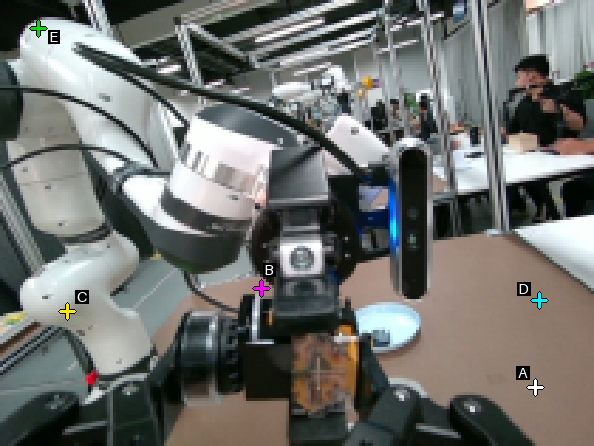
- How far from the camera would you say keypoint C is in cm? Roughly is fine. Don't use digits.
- sixty-one centimetres
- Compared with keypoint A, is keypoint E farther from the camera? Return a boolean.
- false
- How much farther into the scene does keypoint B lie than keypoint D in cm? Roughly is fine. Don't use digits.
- forty-nine centimetres
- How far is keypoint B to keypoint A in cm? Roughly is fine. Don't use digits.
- eighty-nine centimetres
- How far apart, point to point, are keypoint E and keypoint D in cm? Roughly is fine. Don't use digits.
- one hundred four centimetres
